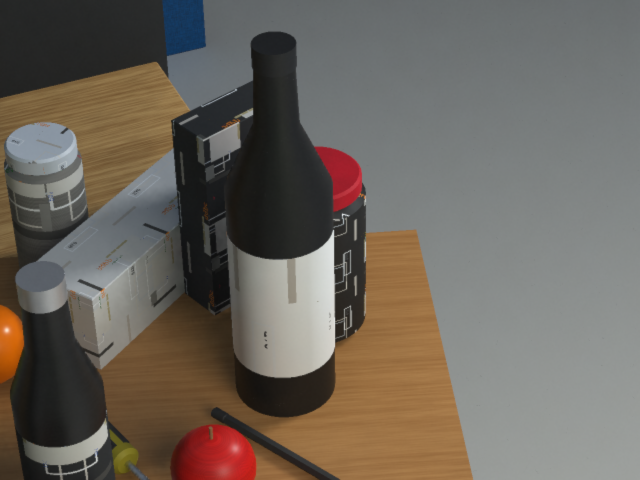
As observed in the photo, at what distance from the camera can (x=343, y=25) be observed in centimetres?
327.6

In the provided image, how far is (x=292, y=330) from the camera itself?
121.7 cm

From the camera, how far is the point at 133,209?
4.453ft

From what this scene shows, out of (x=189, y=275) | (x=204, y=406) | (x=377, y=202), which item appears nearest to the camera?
(x=204, y=406)

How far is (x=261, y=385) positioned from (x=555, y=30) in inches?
83.40

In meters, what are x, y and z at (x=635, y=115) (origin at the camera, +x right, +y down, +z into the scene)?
(0.559, -0.221, 3.016)

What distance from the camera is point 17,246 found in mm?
1379

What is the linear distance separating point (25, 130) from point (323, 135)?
5.433 feet

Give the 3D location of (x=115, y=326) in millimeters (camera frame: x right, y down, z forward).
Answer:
(-157, 67, 1310)

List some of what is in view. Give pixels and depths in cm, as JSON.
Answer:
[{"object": "bottle", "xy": [280, 247], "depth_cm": 117.0}]

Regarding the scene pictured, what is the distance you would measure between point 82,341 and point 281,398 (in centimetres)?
16.6

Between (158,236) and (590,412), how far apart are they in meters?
1.229

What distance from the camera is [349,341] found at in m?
1.335

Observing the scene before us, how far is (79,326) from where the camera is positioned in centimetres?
129.6

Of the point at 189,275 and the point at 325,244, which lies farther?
the point at 189,275

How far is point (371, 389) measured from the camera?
129.1 cm

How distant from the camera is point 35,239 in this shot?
1355mm

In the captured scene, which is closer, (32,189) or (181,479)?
(181,479)
